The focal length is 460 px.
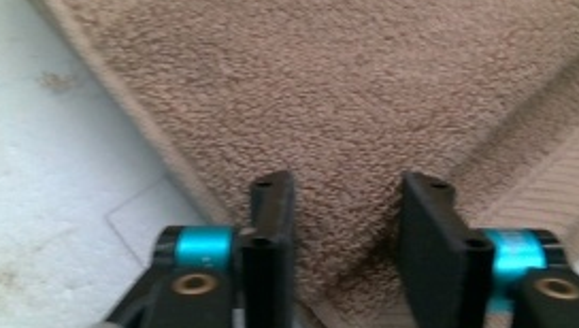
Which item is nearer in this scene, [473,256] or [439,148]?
[473,256]

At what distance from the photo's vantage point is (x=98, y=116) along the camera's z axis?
0.141 metres

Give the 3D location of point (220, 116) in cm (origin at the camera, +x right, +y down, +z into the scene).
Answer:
(-1.7, -1.2, 11.6)

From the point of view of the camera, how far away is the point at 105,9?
137mm

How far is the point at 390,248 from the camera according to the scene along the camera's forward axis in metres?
0.100

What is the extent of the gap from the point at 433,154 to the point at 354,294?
42mm

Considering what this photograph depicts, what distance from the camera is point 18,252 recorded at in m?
0.116

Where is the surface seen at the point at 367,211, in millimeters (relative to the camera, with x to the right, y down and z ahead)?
(17, 11, 100)

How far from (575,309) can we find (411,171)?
5.2cm

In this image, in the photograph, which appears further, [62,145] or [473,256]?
[62,145]

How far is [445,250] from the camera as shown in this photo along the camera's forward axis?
7.5cm

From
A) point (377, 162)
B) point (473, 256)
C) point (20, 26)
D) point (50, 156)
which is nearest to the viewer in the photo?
point (473, 256)

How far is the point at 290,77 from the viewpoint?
129 millimetres

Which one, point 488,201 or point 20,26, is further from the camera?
point 20,26

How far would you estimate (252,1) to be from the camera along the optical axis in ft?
0.495

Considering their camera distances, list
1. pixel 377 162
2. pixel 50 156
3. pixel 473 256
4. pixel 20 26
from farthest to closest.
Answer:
pixel 20 26, pixel 50 156, pixel 377 162, pixel 473 256

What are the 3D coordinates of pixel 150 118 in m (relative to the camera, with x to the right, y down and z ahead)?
(-0.033, -0.011, 0.113)

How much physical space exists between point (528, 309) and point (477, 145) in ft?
0.206

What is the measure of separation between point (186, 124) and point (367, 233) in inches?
1.98

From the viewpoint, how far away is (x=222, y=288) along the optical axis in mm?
68

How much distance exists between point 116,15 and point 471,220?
0.368 ft

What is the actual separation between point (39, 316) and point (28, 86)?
0.074 m

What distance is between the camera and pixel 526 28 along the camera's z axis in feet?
0.504
